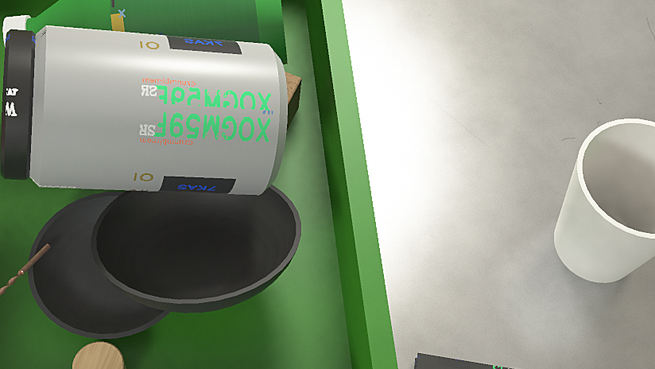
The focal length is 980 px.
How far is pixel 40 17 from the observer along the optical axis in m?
0.594

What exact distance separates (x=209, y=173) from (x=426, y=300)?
0.169 m

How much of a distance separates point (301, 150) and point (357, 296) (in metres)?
0.142

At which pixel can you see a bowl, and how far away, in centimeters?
(195,246), 58.6 centimeters

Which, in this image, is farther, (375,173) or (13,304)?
(375,173)

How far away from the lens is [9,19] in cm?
59.6

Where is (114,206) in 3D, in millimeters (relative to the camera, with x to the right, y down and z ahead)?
(-125, 13, 576)

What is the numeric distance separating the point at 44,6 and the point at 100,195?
17.3 centimetres

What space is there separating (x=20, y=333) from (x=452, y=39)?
36.3cm

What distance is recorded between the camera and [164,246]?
586 millimetres

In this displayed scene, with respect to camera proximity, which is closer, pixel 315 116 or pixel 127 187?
pixel 127 187

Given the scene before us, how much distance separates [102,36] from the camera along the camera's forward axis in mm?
524

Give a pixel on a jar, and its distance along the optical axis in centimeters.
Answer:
(141,111), 50.9 centimeters

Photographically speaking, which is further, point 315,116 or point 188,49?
point 315,116

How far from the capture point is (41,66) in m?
0.499

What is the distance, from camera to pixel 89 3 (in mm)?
578

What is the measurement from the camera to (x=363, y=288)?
0.534 metres

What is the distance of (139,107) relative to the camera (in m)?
0.508

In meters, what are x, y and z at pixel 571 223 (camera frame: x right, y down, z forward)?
(0.148, 0.023, 0.596)

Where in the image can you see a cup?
(629, 192)
